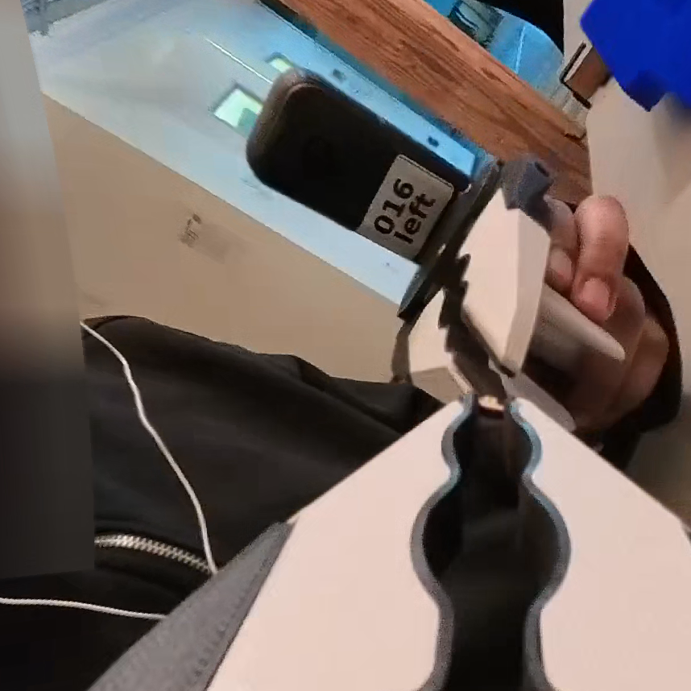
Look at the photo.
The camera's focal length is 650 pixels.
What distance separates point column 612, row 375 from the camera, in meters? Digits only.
0.24
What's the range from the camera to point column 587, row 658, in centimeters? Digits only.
7
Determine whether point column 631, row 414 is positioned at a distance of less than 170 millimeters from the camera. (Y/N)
N
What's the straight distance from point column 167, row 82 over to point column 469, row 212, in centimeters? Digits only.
497
